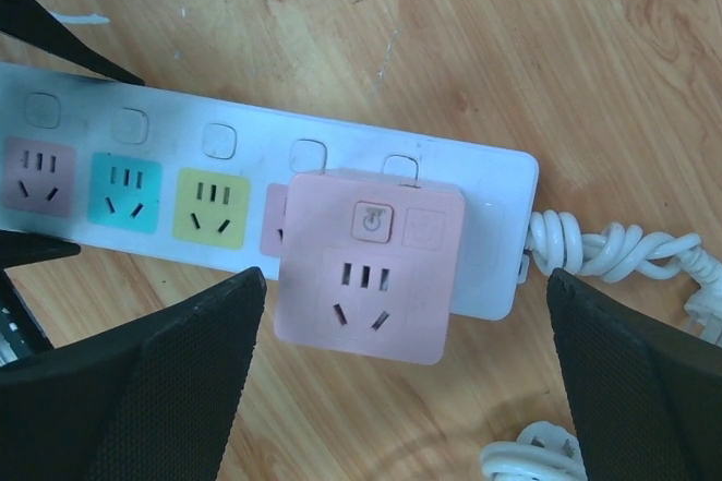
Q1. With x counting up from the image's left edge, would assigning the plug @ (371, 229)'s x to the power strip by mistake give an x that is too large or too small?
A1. Too large.

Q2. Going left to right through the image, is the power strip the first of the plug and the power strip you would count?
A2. Yes.

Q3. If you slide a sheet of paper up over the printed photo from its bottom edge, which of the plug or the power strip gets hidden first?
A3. The plug.

